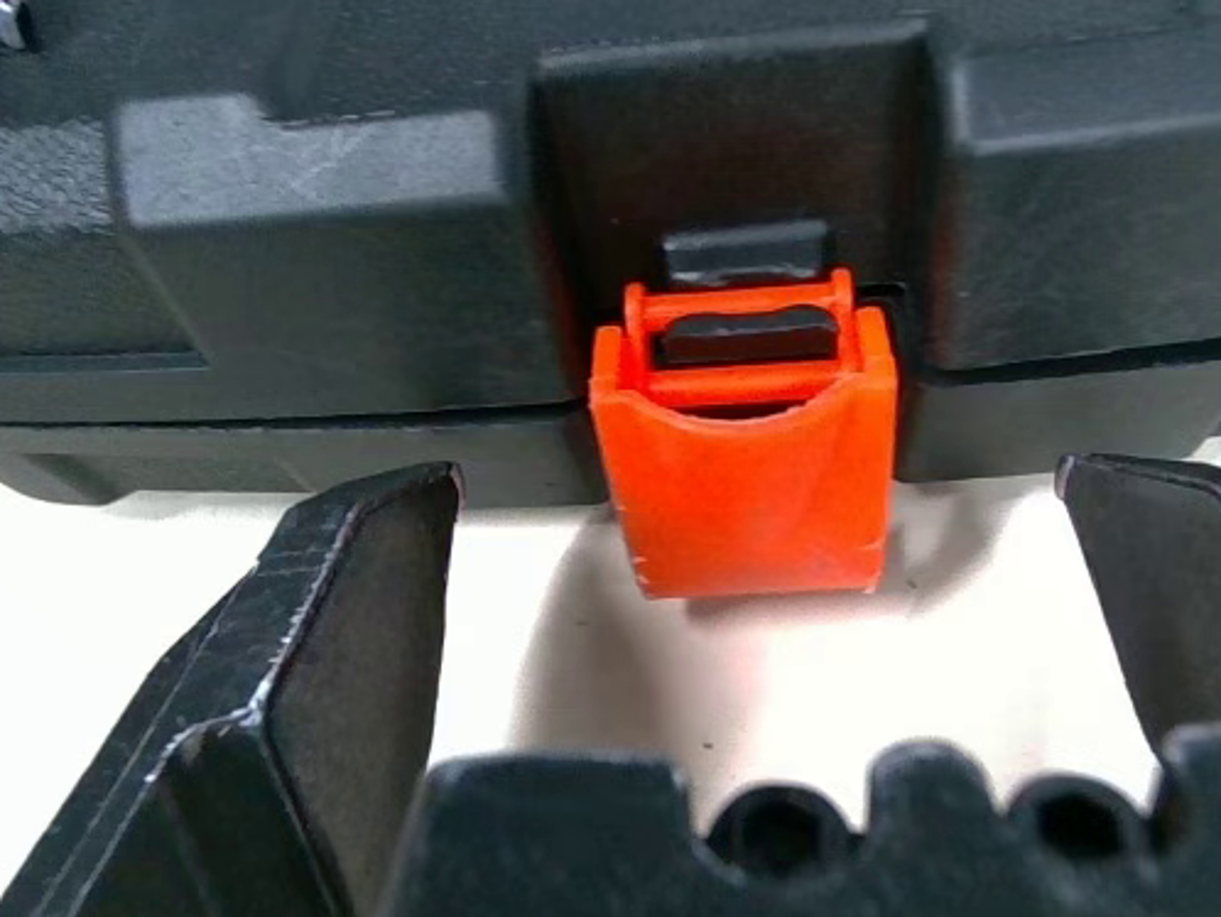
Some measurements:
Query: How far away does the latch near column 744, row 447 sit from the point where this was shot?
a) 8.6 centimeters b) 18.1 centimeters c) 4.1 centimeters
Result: a
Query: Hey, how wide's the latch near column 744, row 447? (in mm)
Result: 28 millimeters
